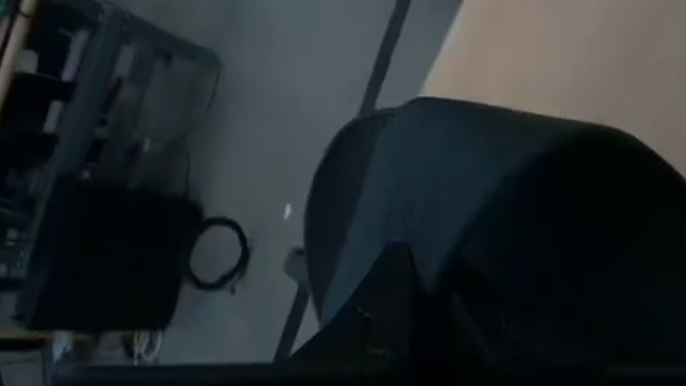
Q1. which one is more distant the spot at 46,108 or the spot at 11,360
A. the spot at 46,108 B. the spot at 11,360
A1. B.

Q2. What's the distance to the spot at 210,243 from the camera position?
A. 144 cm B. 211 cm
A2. B.

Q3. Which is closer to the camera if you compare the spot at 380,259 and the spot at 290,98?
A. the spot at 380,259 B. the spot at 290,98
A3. A.

